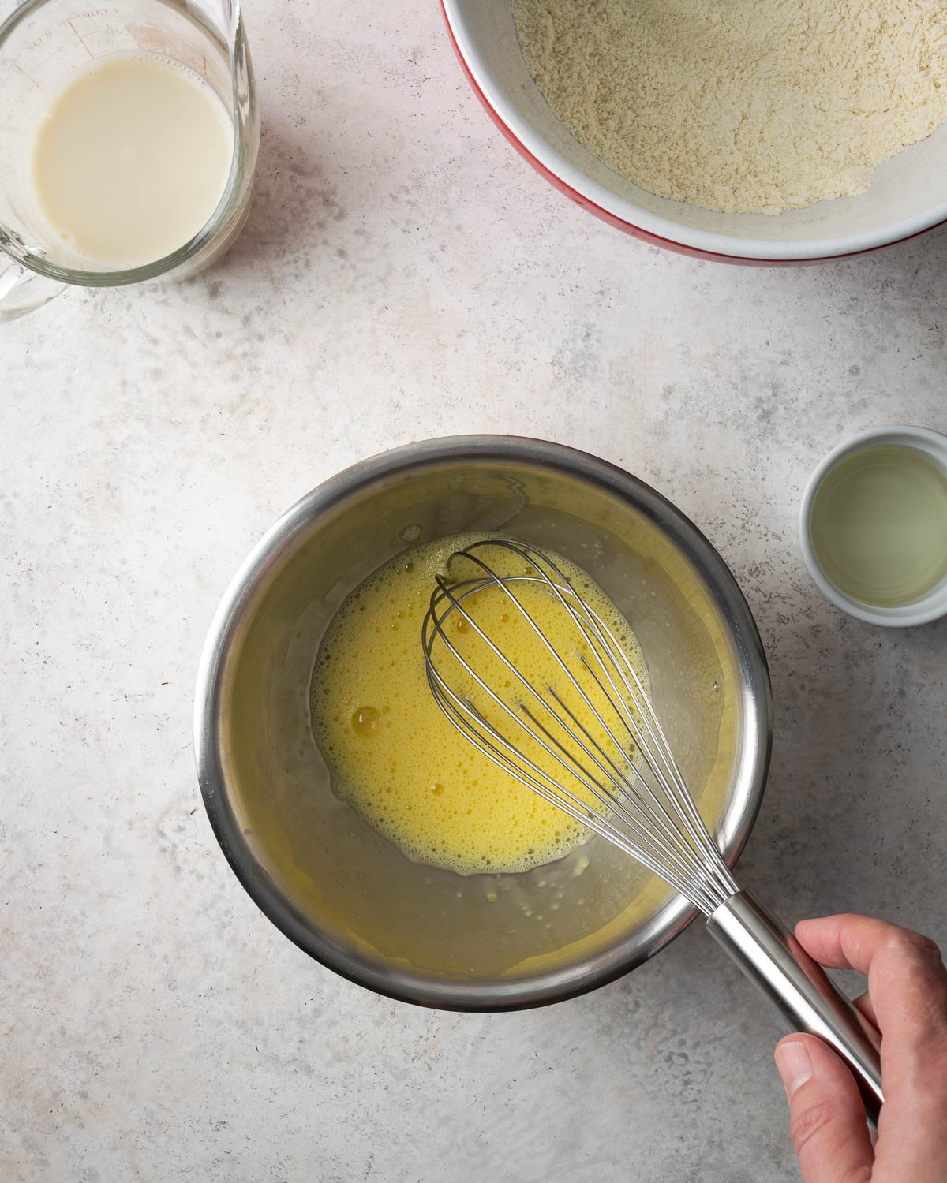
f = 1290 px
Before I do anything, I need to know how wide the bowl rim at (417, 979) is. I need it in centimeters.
Approx. 19.8 centimeters

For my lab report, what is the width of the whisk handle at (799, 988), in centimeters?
Approx. 1.9 centimeters

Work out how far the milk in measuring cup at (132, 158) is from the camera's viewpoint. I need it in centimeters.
Approx. 50.9 centimeters

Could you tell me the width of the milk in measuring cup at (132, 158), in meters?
Approx. 0.089 meters

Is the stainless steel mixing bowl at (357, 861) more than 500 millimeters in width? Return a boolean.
False

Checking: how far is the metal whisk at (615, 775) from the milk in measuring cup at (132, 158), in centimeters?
Approx. 30.9 centimeters

